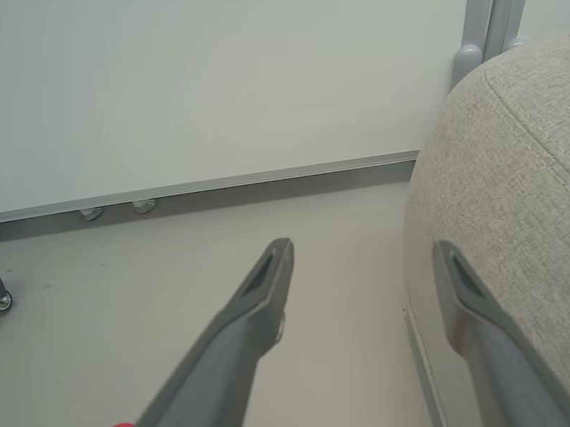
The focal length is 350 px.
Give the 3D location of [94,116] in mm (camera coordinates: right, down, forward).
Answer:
(-243, -125, 497)

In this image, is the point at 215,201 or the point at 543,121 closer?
the point at 543,121

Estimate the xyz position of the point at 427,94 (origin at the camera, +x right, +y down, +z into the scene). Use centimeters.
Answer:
(19.6, -16.6, 45.9)

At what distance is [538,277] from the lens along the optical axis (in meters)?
0.119

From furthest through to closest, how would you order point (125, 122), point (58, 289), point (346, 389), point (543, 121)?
1. point (58, 289)
2. point (125, 122)
3. point (346, 389)
4. point (543, 121)

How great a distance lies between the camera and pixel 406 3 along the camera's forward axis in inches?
15.26

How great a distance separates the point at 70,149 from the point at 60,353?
272 millimetres

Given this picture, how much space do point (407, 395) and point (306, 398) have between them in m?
0.108

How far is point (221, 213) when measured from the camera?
0.616m

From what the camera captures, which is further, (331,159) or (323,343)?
(331,159)

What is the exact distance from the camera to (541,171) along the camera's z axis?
0.131 m

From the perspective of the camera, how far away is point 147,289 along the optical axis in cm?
53.6

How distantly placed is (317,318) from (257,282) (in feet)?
1.190

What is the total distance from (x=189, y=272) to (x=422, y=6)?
46.9 centimetres

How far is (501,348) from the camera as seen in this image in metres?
0.065

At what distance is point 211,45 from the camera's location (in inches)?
16.98

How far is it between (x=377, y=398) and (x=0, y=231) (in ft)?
2.344

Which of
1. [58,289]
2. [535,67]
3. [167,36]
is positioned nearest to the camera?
[535,67]

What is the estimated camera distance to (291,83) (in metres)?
0.460

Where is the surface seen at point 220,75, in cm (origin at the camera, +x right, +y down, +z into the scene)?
(-7.8, -17.1, 45.7)

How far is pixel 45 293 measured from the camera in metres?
0.574

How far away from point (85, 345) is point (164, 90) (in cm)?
34.3

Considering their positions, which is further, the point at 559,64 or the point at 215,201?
the point at 215,201
